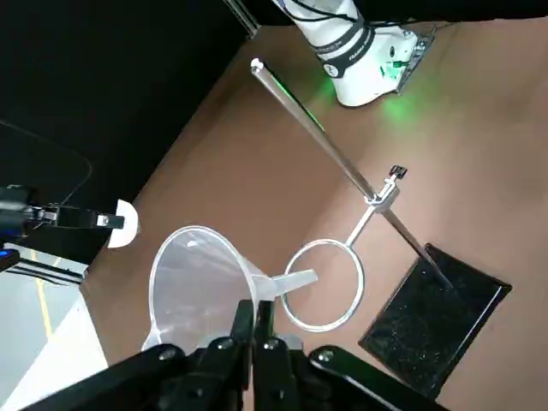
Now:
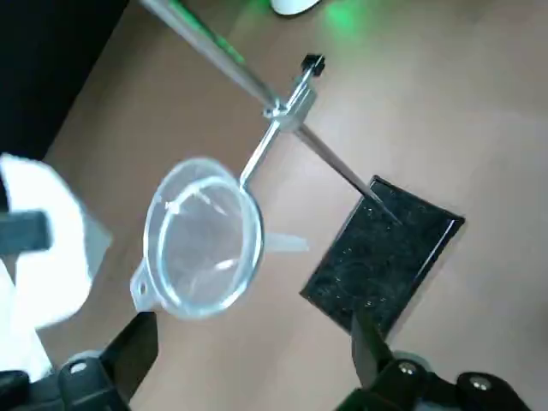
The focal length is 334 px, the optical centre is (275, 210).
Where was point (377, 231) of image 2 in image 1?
[430, 292]
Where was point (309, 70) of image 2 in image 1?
[395, 175]
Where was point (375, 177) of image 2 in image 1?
[428, 245]
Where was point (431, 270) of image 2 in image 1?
[481, 330]
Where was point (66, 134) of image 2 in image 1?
[150, 189]
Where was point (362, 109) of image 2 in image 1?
[416, 186]
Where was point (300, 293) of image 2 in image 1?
[359, 343]
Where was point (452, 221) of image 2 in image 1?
[500, 287]
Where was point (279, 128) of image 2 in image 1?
[374, 211]
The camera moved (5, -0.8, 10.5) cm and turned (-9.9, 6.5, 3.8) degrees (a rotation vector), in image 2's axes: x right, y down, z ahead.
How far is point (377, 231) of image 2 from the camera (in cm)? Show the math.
Match in image 1: (430, 292)
Lens distortion: small
Without the rotation = (430, 292) rotated by (9.9, -6.5, -3.8) degrees = (386, 222)
Parallax in x = 386 - 377 = 9 px, too small to triangulate
Estimated depth: about 46.1 cm
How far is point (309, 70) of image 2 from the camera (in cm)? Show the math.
Match in image 1: (395, 175)
Lens distortion: small
Without the rotation = (395, 175) rotated by (9.9, -6.5, -3.8) degrees = (353, 110)
Parallax in x = 353 - 309 = 44 px
Pixels from centre = 353 - 275 = 78 px
Depth = (focal length * move right - pixels from centre * move ahead) / parallax = (334 * 5 - 78 * 10.5) / 44 = (1670 - 819) / 44 = 851 / 44 = 19.3 cm
